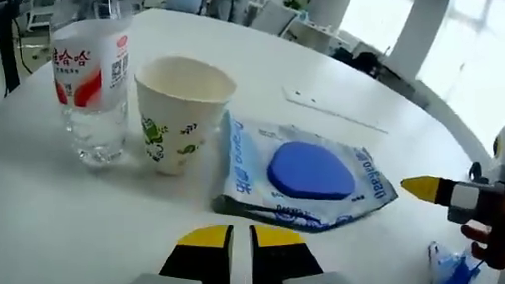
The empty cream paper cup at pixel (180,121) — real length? roughly 89 mm
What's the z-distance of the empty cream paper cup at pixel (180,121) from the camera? roughly 134 mm
